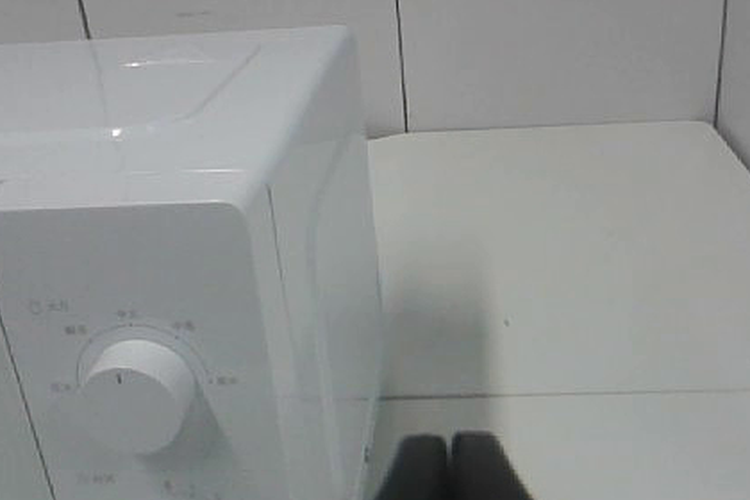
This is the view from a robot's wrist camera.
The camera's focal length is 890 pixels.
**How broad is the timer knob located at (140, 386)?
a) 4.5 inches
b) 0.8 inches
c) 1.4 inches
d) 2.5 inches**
c

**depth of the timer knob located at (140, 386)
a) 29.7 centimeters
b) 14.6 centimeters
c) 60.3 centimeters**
a

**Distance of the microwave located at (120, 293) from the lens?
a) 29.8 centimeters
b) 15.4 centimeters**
a

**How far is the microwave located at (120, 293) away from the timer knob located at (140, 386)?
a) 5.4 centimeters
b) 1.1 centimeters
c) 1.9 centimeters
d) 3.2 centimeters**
d

